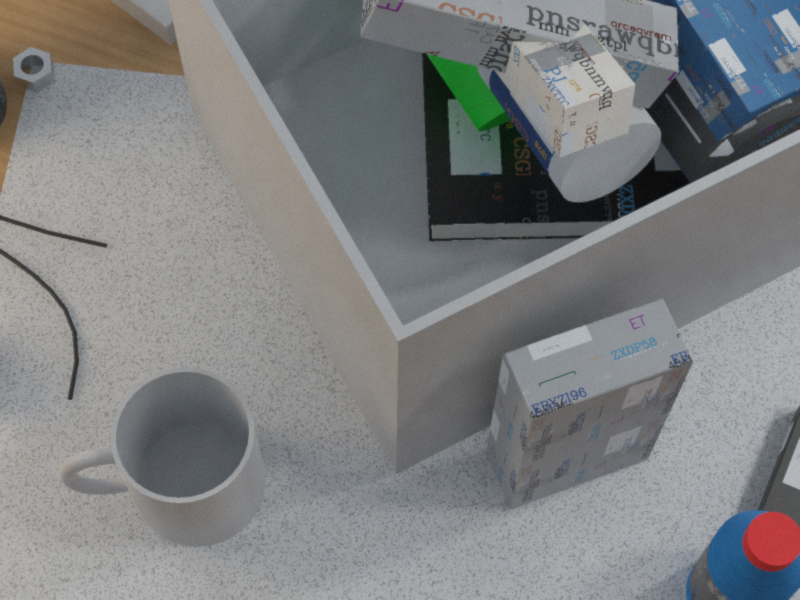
The z-distance from the camera to pixel (244, 167) is 102.3 cm.
The z-distance from the camera to pixel (110, 504) is 101.0 cm.
The z-distance from the camera to the bottle seen at (749, 560) is 88.3 cm.
